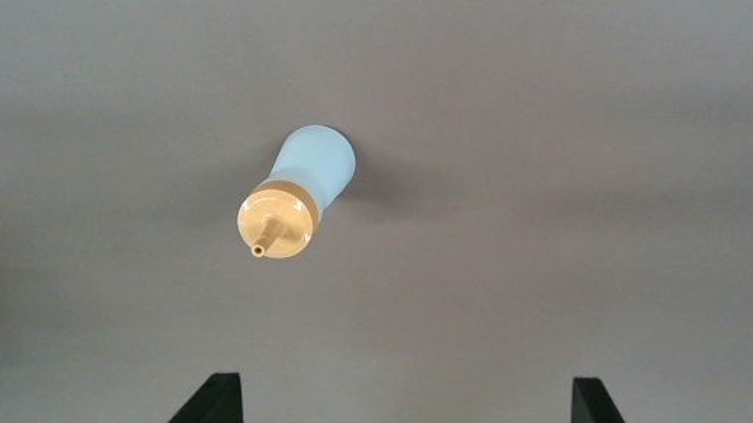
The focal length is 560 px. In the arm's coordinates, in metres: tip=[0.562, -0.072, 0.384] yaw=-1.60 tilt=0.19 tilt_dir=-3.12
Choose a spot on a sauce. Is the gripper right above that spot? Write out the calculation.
Sauce: at (300, 188)
Going straight down, the gripper lands at: (428, 124)
Gap right in the image ≈ -0.090 m
Gap up in the image ≈ -0.019 m
Image right, in the arm's axes = (cos(yaw), sin(yaw)) = (cos(-1.60), sin(-1.60)) = (-0.029, -1.000)
Image up, in the arm's axes = (-sin(yaw), cos(yaw)) = (1.000, -0.029)
Move = gap right · image right + gap up · image up = -0.090 · (-0.029, -1.000) + (-0.019) · (1.000, -0.029) = (-0.016, 0.091) m
Target = tip + move = (0.562, -0.072) + (-0.016, 0.091) = (0.546, 0.019) m
Length of the move = √((-0.016)² + 0.091²) = 0.092 m
Lined up (within 0.02 m)? 0.092 ≥ 0.02, so no
